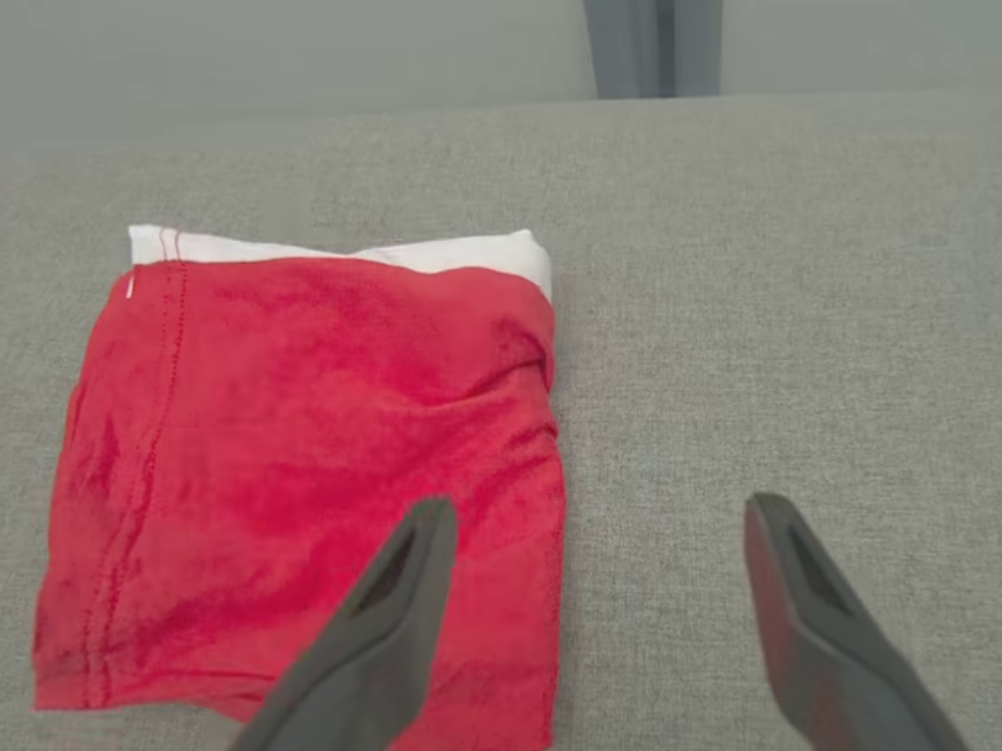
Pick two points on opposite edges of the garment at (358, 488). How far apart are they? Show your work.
Actual size ≈ 15.0 cm
Endpoints: (58, 474), (563, 499)
Size in pixels = √((563 - 58)² + (499 - 474)²) = 506 px
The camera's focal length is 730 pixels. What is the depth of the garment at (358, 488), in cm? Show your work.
Distance = focal length · actual size / size in pixels = 730 · 15.0 / 506 = 21.6 cm
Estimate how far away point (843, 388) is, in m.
0.25
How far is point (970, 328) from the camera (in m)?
0.25
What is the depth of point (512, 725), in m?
0.19
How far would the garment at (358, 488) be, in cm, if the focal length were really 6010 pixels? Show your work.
Distance = focal length · actual size / size in pixels = 6010 · 15.0 / 506 = 178.2 cm
